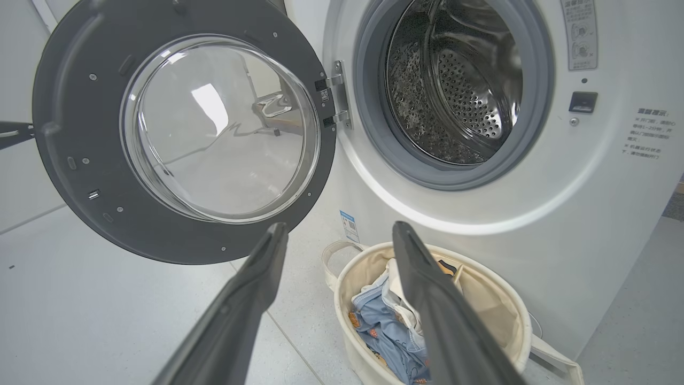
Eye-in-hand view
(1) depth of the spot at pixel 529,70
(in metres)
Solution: 0.297
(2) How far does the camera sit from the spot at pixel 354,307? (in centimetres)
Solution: 46.7
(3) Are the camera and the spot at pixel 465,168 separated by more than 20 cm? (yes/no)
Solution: Yes.
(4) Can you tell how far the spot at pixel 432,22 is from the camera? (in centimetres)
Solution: 64.2
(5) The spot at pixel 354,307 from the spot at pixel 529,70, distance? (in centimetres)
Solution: 43.2
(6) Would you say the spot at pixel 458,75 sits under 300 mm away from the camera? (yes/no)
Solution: No.
